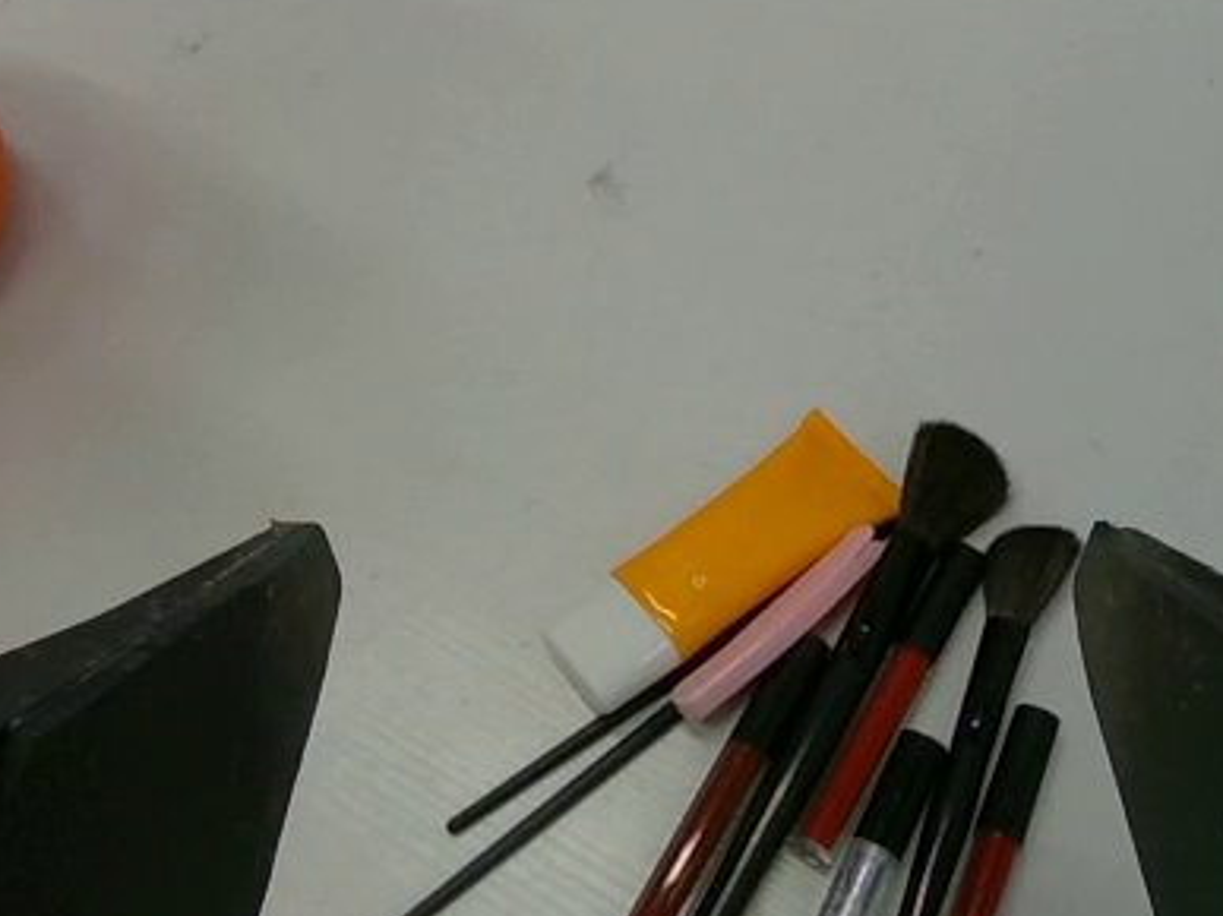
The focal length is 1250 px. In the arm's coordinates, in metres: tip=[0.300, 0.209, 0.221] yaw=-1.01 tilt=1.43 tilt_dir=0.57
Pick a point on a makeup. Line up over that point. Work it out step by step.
Makeup: at (747, 541)
Where the gripper would land: (728, 890)
Error right in the picture ~ 0.006 m
Error up in the picture ~ 0.098 m
Picture right, in the arm's axes = (cos(yaw), sin(yaw)) = (cos(-1.01), sin(-1.01)) = (0.532, -0.847)
Picture up, in the arm's axes = (-sin(yaw), cos(yaw)) = (0.847, 0.532)
Move = error right * picture right + error up * picture up = 0.006 * (0.532, -0.847) + 0.098 * (0.847, 0.532) = (0.086, 0.047) m
Goal = tip + move = (0.300, 0.209) + (0.086, 0.047) = (0.386, 0.256) m
Length of the move = sqrt(0.086**2 + 0.047**2) = 0.098 m
Already lined up (within 0.02 m)? 0.098 >= 0.02, so no
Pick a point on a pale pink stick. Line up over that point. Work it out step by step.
Pale pink stick: at (829, 579)
Where the gripper would land: (728, 890)
Error right in the picture ~ 0.031 m
Error up in the picture ~ 0.085 m
Picture right, in the arm's axes = (cos(yaw), sin(yaw)) = (cos(-1.01), sin(-1.01)) = (0.532, -0.847)
Picture up, in the arm's axes = (-sin(yaw), cos(yaw)) = (0.847, 0.532)
Move = error right * picture right + error up * picture up = 0.031 * (0.532, -0.847) + 0.085 * (0.847, 0.532) = (0.088, 0.019) m
Goal = tip + move = (0.300, 0.209) + (0.088, 0.019) = (0.388, 0.228) m
Length of the move = sqrt(0.088**2 + 0.019**2) = 0.090 m
Already lined up (within 0.02 m)? 0.090 >= 0.02, so no
